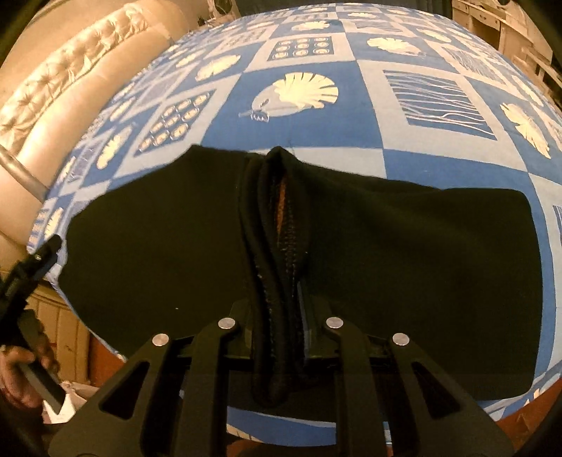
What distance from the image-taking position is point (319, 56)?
1.039ft

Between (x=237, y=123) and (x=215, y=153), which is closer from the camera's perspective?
(x=215, y=153)

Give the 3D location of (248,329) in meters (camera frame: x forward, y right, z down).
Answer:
(0.076, -0.013, 0.040)

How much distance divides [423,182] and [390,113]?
0.340ft

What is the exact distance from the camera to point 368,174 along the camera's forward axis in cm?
17.7

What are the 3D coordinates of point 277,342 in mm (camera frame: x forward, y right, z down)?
(72, -1, 43)

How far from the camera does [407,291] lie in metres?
0.110

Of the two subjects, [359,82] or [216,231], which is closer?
[216,231]

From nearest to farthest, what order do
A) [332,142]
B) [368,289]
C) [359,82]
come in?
[368,289]
[332,142]
[359,82]

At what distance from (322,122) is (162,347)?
0.242 metres

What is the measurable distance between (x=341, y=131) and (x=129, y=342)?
0.989 feet

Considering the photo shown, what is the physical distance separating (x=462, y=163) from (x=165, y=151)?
1.258ft

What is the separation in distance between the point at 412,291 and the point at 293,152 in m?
0.164

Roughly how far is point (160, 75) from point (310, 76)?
67.1 centimetres

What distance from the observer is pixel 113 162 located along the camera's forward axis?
33.9 cm

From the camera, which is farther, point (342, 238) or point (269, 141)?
point (269, 141)

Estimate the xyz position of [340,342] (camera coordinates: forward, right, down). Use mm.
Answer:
(64, 20, 40)

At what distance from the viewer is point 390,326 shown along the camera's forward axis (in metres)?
0.105

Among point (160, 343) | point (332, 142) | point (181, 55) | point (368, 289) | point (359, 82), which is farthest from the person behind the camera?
point (181, 55)

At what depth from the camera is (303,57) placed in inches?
12.81

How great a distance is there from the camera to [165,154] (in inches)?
10.73

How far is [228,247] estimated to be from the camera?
163mm

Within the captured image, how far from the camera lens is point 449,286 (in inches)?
3.96
